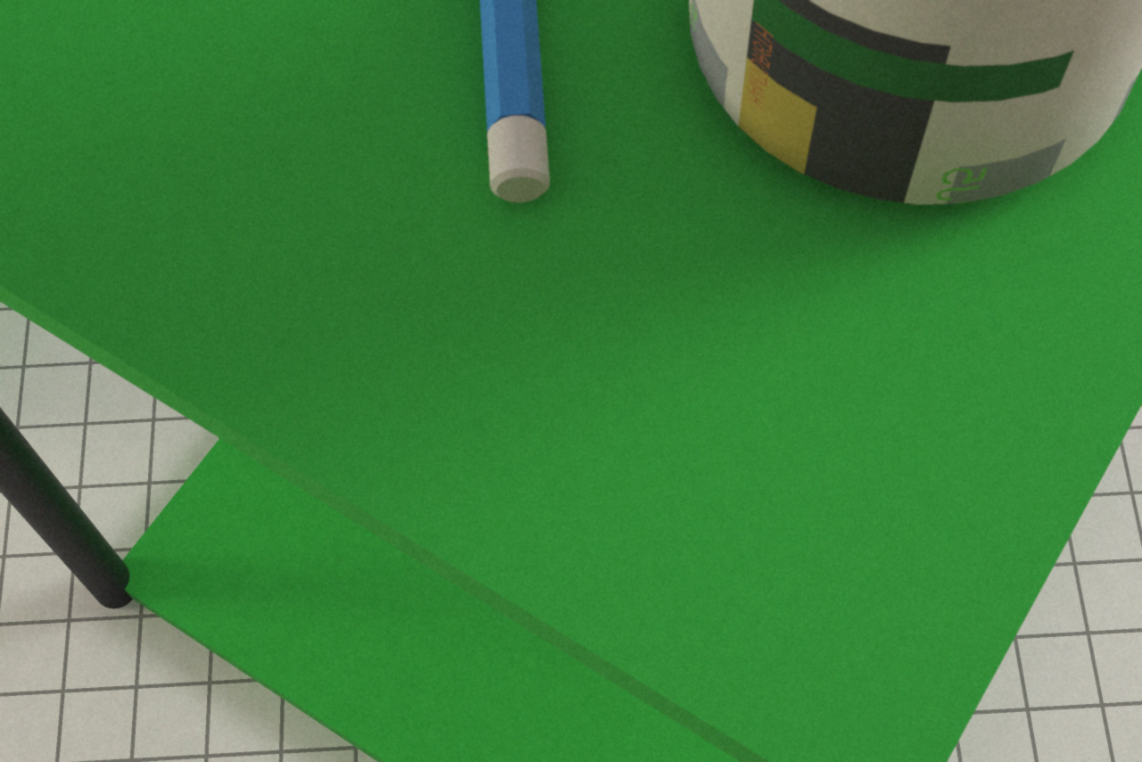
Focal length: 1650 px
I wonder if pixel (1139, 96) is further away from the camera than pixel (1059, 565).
No.
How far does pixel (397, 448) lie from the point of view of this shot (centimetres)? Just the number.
26.6
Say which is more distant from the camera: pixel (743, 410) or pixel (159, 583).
pixel (159, 583)
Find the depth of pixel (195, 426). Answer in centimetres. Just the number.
56.9
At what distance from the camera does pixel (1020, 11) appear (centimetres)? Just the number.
23.1
